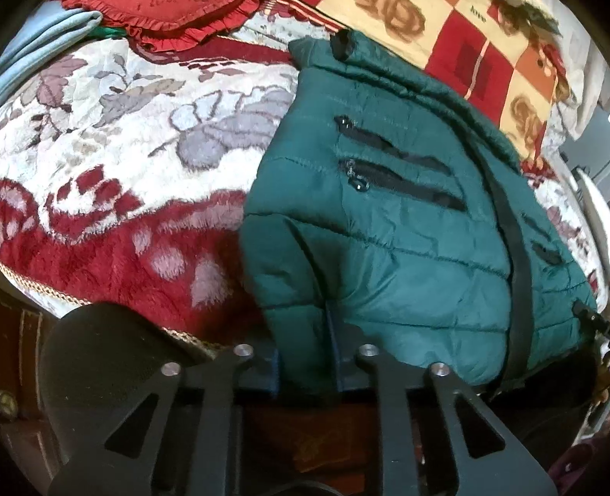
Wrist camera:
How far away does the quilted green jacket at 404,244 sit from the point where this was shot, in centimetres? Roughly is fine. 13 centimetres
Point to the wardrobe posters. not visible
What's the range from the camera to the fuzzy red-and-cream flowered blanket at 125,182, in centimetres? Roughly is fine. 14 centimetres
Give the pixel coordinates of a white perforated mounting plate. not visible
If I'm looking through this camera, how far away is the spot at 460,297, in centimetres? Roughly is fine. 13 centimetres
